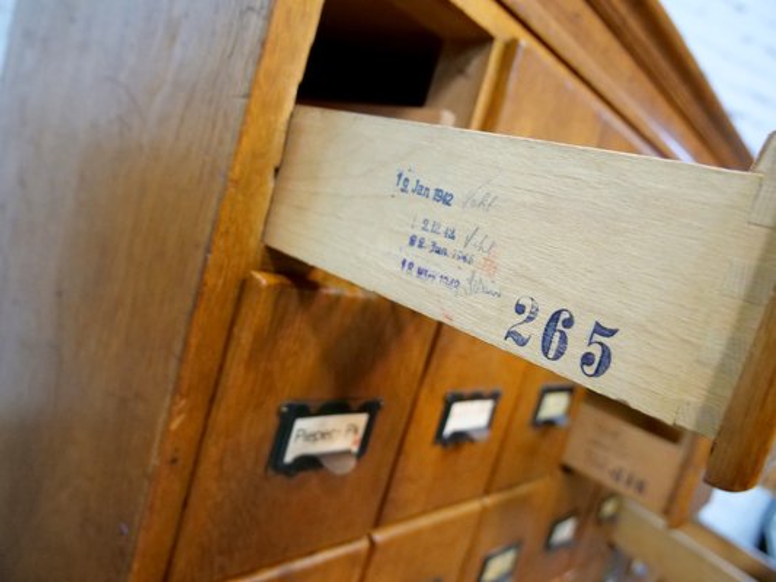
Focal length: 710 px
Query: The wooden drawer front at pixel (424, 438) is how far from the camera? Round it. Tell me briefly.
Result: Looks like 19 inches.
